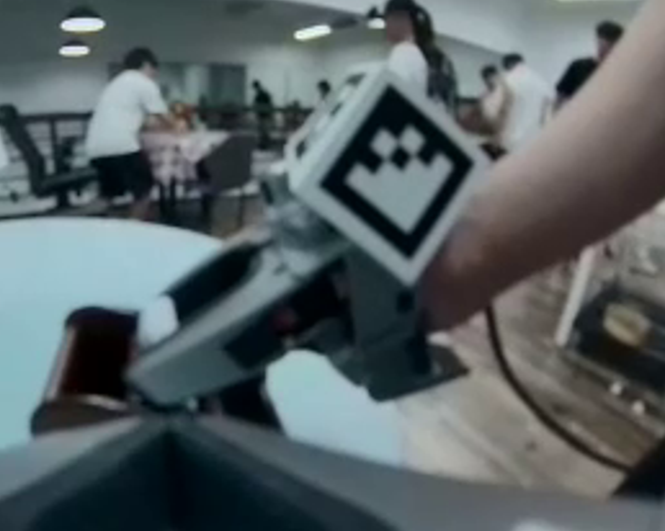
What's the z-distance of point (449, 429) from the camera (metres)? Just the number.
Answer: 1.486
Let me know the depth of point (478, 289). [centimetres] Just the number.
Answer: 21.3
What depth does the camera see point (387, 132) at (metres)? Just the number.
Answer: 0.157
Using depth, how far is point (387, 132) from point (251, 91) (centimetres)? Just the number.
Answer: 524.2
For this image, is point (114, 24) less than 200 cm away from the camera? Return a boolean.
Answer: False
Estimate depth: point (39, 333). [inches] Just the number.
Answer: 14.2
